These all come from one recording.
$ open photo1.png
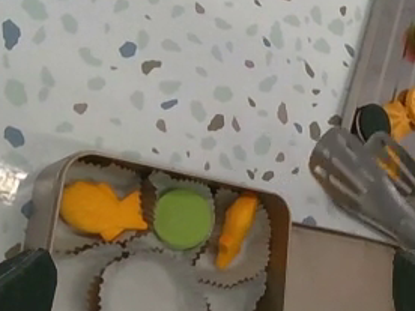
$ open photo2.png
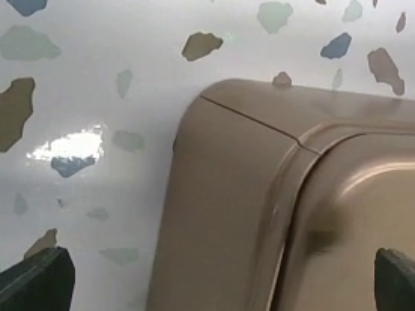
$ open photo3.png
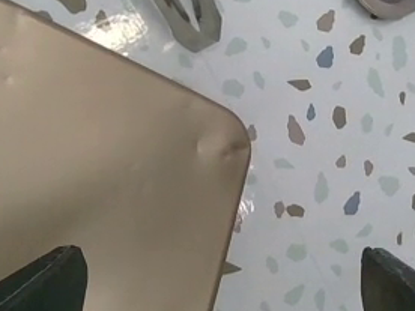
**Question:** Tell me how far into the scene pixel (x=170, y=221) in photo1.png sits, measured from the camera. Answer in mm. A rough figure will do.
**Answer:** 440 millimeters.

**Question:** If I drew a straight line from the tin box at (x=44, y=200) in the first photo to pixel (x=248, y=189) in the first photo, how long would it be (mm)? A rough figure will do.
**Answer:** 148 millimeters.

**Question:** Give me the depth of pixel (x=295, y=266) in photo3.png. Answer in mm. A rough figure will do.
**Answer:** 372 millimeters.

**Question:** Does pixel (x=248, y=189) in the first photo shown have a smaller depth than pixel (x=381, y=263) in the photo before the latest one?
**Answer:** No.

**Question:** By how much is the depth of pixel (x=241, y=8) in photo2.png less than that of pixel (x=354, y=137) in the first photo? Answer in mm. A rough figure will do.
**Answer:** 364 millimeters.

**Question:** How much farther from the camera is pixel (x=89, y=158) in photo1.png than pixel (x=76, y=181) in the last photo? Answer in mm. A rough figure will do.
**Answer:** 152 millimeters.

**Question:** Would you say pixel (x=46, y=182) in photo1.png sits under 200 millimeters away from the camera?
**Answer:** No.

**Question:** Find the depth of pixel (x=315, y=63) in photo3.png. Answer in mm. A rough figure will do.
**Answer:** 396 millimeters.

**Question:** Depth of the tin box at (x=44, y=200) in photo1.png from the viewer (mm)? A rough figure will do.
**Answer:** 390 millimeters.

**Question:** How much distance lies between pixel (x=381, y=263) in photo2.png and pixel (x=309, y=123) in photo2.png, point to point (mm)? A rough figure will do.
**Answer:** 42 millimeters.

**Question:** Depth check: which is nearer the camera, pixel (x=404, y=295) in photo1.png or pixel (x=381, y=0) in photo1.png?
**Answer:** Pixel (x=404, y=295) in photo1.png.

